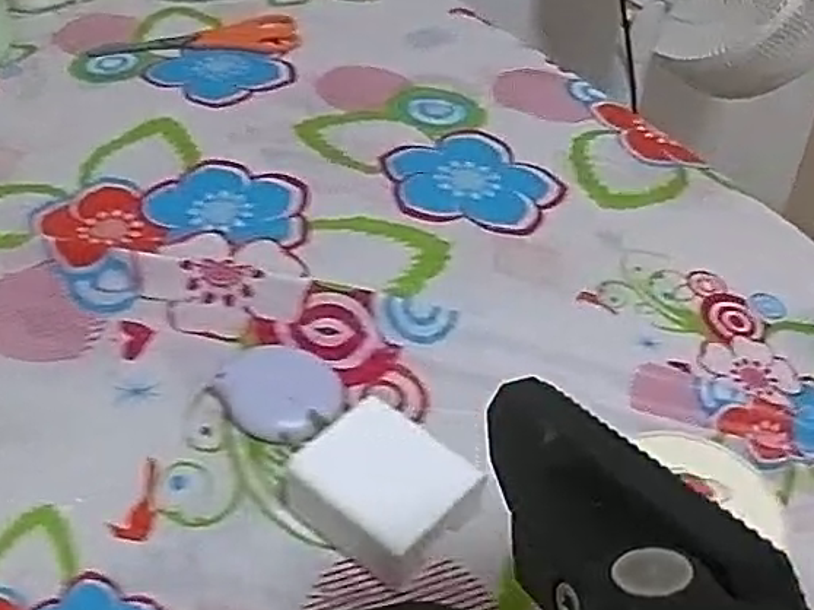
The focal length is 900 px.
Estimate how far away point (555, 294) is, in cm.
34.6
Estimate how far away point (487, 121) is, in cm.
44.2
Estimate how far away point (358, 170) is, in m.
0.41
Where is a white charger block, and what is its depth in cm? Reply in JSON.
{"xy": [372, 485], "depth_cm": 25.3}
